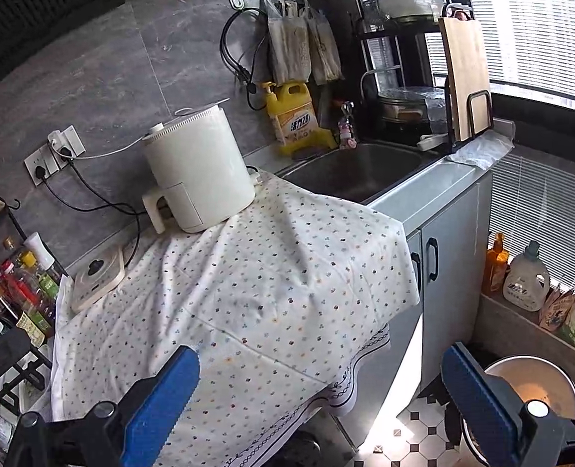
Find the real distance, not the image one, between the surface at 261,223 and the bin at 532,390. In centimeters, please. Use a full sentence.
The real-world distance between the surface at 261,223 and the bin at 532,390 is approximately 70.5 cm.
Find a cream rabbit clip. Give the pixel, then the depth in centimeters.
I can't spot any cream rabbit clip.
